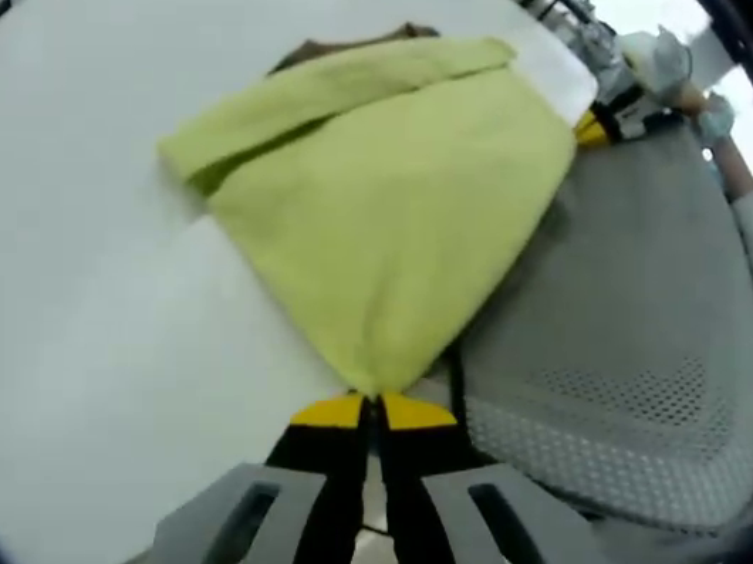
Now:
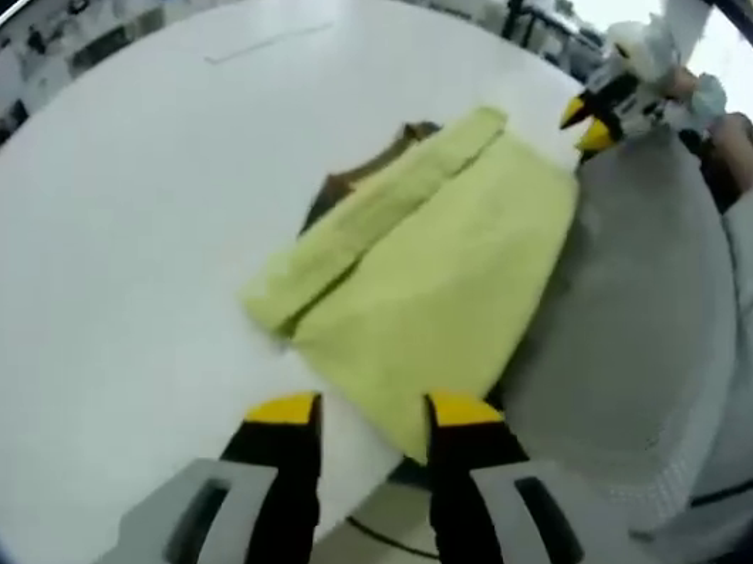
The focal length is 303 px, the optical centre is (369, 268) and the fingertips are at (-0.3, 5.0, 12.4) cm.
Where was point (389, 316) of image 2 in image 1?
[347, 189]
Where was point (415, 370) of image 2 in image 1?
[375, 261]
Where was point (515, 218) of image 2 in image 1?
[512, 138]
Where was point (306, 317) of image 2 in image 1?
[238, 169]
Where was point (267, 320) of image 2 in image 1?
[181, 165]
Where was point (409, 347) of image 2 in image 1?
[370, 231]
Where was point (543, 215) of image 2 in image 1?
[544, 146]
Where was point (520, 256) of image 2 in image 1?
[516, 175]
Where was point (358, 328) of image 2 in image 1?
[302, 197]
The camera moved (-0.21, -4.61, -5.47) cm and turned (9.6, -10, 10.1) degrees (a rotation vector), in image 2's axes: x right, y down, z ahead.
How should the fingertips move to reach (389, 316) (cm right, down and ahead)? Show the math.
In image 1: (347, 189)
Lens distortion: small
With the camera's turn undone = (347, 189) rotated by (-9.6, 10, -10.1) degrees = (391, 242)
Parallax in y = 242 - 316 = -74 px
Pixels from centre = 242 - 268 = -26 px
Depth = (focal length × move down - pixels from centre × move ahead) / parallax = (303 × (-4.61) - (-26) × (-5.47)) / (-74) = (-1396.83 - 142.22) / (-74) = -1539.05 / (-74) = 20.8 cm
Right of the camera = (x - centre x) × depth / focal length = (389 - 369) × 20.8 / 303 = 1.4 cm
Down from the camera = (y - centre y) × depth / focal length = (316 - 268) × 20.8 / 303 = 3.3 cm
From the fingertips = (right, down, depth) - fingertips = (1.4, 3.3, 20.8) - (-0.3, 5.0, 12.4) = (1.7, -1.7, 8.4) cm
Between the fingers? no
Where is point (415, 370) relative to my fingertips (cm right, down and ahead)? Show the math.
In image 1: (375, 261)
Lens distortion: small
With the camera's turn undone = (375, 261) rotated by (-9.6, 10, -10.1) degrees = (432, 307)
Parallax in y = 307 - 370 = -63 px
Pixels from centre = 307 - 268 = 39 px
Depth = (focal length × move down - pixels from centre × move ahead) / parallax = (303 × (-4.61) - 39 × (-5.47)) / (-63) = (-1396.83 - (-213.33)) / (-63) = -1183.5 / (-63) = 18.8 cm
Right of the camera ≈ 3.0 cm
Down from the camera ≈ 6.6 cm
From the fingertips = (right, down, depth) - fingertips = (3.0, 6.6, 18.8) - (-0.3, 5.0, 12.4) = (3.3, 1.6, 6.4) cm
Between the fingers? no
